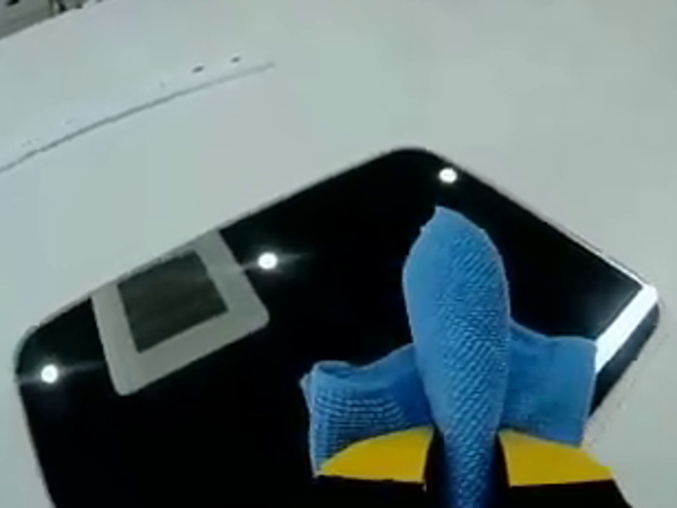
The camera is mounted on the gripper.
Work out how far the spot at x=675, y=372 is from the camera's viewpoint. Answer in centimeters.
14.0
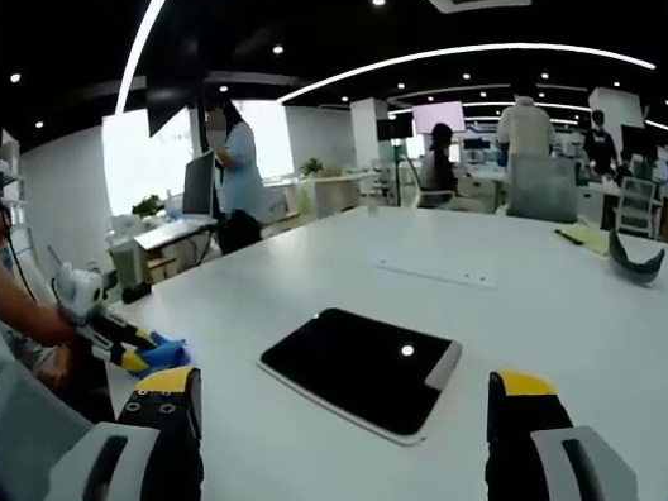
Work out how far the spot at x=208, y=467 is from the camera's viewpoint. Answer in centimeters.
17.1
